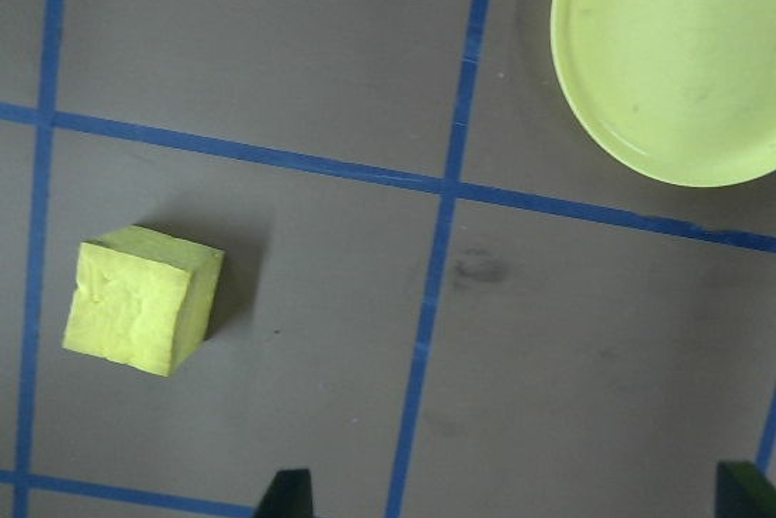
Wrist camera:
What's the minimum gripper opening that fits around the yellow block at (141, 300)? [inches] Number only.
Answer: 3.1
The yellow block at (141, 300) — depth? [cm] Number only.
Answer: 35.4
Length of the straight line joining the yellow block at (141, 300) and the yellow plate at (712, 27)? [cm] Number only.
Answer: 35.7
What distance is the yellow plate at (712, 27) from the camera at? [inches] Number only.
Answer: 15.3
